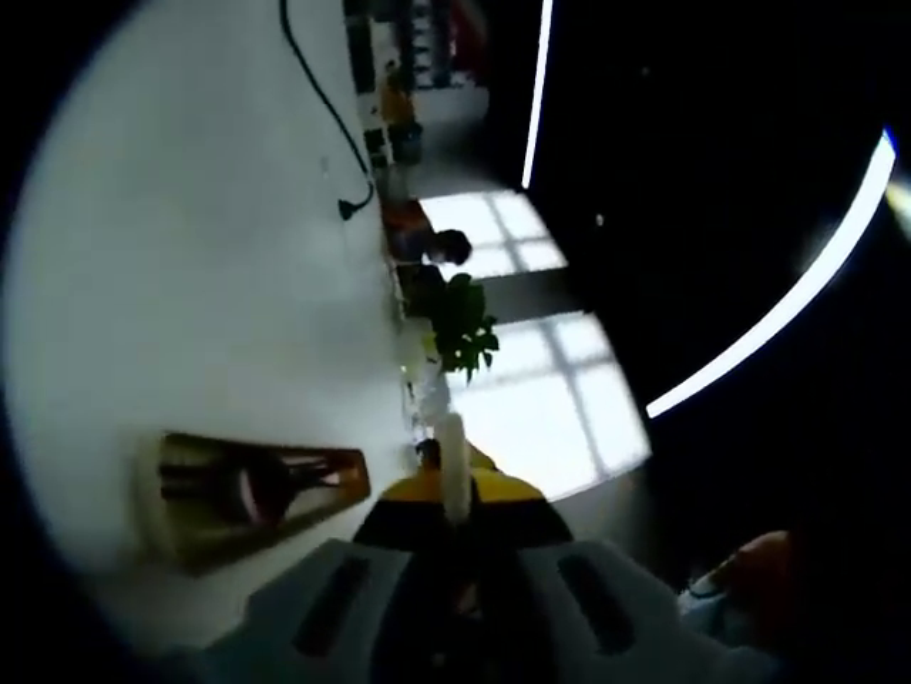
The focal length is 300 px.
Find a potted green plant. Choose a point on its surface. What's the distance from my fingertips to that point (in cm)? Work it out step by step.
Where the fingertips would meet: pixel (457, 453), depth ~ 12.4 cm
Potted green plant: pixel (466, 341), depth ~ 104.8 cm
Forward = object depth - fingertip depth = 104.8 - 12.4 = 92.4 cm
Right of the fingertips ~ 1.2 cm
Down from the fingertips ~ -4.1 cm
Total distance = sqrt(forward**2 + right**2 + down**2) = sqrt(92.4**2 + 1.2**2 + (-4.1)**2) = 92.5 cm
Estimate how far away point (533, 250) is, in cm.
358.3
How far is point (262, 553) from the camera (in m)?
0.10
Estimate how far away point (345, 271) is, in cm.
45.0
